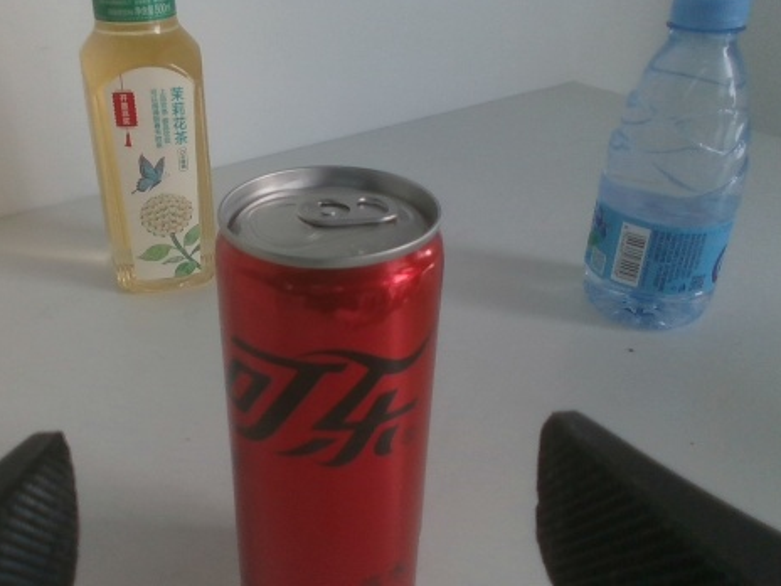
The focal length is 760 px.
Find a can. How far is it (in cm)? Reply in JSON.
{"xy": [330, 376], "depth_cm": 17.4}
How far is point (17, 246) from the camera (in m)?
0.506
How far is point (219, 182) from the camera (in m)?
0.596
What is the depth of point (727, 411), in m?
0.348
